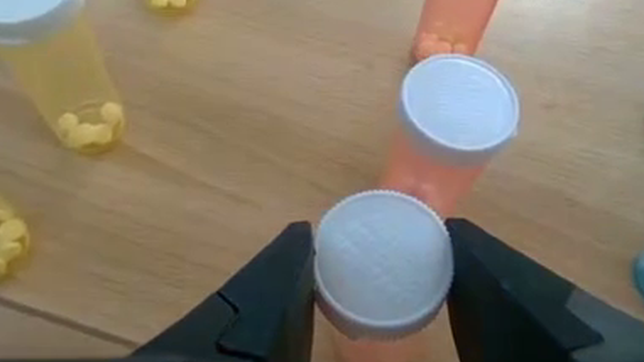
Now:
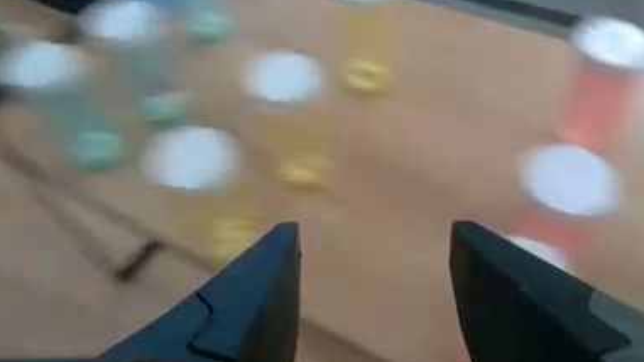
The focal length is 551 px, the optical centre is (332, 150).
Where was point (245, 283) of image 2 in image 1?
on the gripper
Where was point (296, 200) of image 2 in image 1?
[88, 169]
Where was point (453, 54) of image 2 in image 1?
out of view
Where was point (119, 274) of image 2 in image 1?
out of view
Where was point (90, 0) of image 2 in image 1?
out of view
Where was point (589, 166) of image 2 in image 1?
[483, 82]
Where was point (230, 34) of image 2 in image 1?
out of view
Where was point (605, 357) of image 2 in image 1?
on the gripper
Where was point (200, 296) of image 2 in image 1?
on the gripper
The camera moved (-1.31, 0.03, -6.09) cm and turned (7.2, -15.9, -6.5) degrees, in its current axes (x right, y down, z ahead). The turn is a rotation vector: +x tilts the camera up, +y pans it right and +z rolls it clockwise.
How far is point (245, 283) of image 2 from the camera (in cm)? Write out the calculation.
In image 1: it moves with the camera, so can't triangulate
Depth ~ 7.8 cm
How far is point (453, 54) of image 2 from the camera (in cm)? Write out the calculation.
In image 1: out of view, so can't triangulate
Depth ~ 29.6 cm
